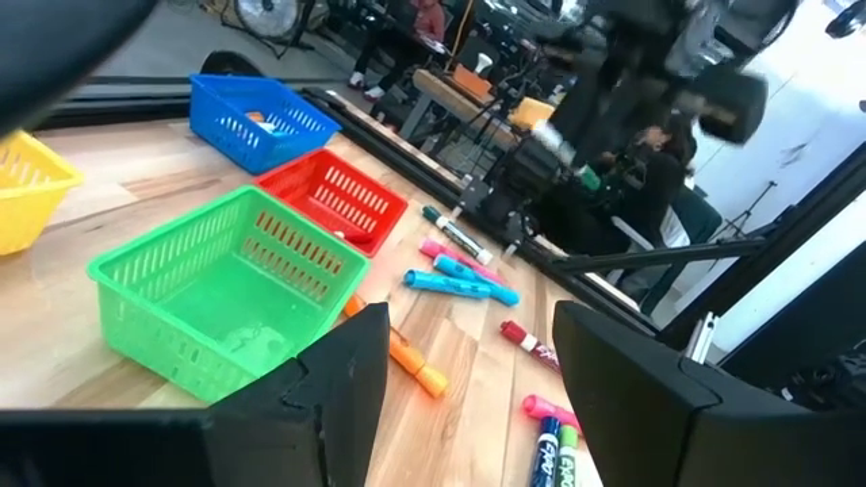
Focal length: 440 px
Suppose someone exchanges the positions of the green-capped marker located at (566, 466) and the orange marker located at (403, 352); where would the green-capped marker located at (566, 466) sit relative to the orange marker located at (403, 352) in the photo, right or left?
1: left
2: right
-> 1
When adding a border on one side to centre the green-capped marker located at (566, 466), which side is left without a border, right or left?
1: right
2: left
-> 2
